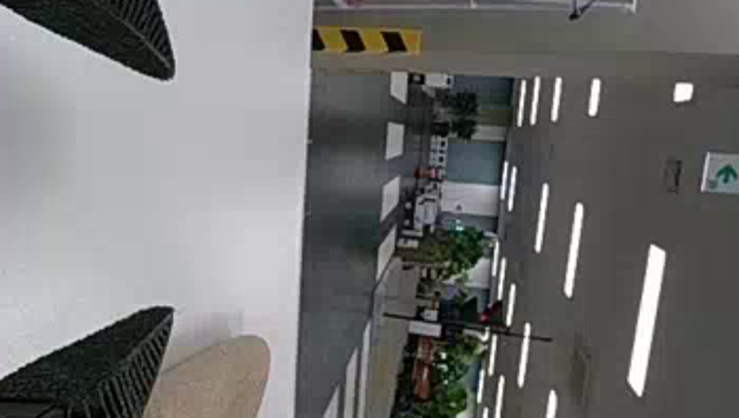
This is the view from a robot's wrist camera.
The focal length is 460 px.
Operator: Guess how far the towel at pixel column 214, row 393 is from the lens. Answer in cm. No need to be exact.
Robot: 39 cm.
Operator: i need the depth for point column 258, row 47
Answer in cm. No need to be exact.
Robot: 43 cm.
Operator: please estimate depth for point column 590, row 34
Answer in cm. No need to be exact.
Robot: 184 cm.
